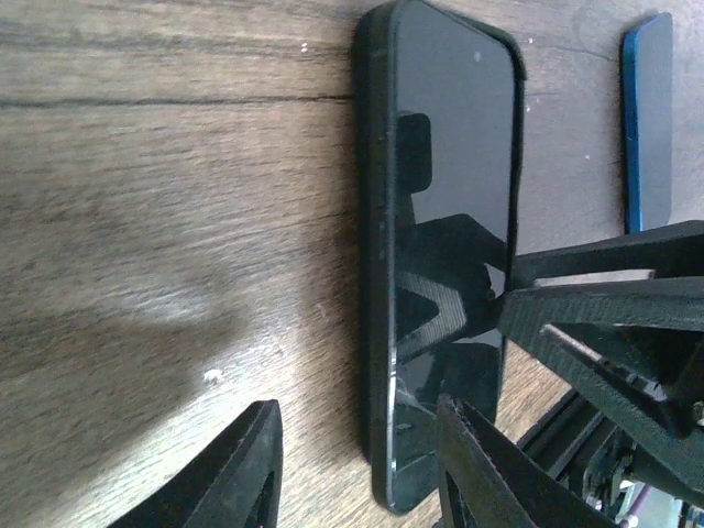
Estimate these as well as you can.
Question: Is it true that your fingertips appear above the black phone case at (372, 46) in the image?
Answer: No.

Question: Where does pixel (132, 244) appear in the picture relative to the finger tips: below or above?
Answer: Above.

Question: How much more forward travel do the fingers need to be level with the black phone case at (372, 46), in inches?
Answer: 2.3 inches.

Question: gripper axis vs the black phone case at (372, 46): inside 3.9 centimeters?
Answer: No.

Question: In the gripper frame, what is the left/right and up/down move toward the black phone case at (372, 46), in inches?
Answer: 0.1 inches to the right; 3.0 inches up.

